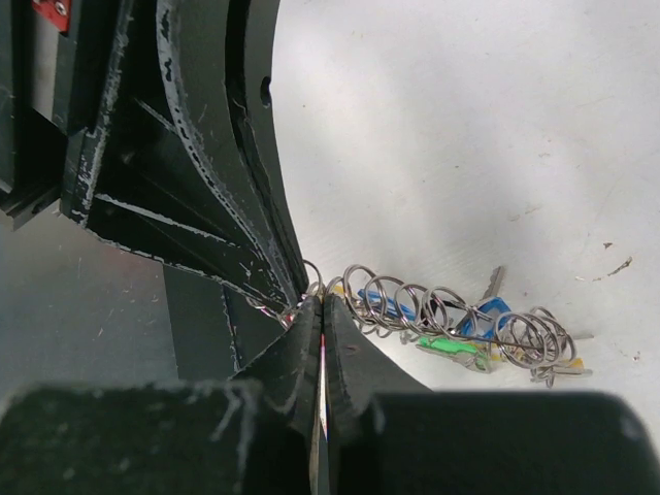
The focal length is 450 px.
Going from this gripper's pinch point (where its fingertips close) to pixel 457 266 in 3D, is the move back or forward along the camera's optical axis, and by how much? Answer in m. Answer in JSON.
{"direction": "forward", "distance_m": 0.177}

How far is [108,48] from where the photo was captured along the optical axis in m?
0.095

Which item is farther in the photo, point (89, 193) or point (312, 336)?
point (89, 193)

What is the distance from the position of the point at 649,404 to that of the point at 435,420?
29.9 centimetres

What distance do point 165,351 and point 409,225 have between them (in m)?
0.258

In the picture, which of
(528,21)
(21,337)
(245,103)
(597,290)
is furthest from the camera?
(21,337)

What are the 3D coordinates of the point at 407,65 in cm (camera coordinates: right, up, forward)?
(6.9, 16.1, 39.5)

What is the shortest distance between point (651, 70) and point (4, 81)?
0.375 m

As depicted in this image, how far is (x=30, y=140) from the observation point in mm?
114

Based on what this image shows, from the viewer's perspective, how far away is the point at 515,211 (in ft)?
1.052

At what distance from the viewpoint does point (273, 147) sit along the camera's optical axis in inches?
5.61

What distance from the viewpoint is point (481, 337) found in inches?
11.76

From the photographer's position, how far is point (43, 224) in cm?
56.2

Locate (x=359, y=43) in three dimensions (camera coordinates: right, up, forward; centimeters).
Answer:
(2.8, 19.5, 42.6)

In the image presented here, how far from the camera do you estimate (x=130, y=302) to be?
459mm

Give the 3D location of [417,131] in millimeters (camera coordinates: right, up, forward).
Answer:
(73, 97, 372)

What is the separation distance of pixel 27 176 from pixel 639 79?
369 mm

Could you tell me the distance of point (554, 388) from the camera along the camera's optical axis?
0.278 metres

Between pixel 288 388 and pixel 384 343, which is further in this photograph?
pixel 384 343

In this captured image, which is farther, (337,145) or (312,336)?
(337,145)

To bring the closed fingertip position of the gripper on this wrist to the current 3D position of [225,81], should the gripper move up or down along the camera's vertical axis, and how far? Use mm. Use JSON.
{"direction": "up", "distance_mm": 64}

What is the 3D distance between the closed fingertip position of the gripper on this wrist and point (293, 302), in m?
0.015

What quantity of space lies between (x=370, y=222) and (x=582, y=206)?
152 millimetres

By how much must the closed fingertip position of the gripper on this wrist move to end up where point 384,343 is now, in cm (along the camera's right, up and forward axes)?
(4.2, -5.3, 18.3)

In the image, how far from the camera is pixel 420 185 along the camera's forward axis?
1.172 feet

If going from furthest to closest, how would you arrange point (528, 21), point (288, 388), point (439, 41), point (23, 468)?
point (439, 41)
point (528, 21)
point (288, 388)
point (23, 468)

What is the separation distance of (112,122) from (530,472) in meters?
0.117
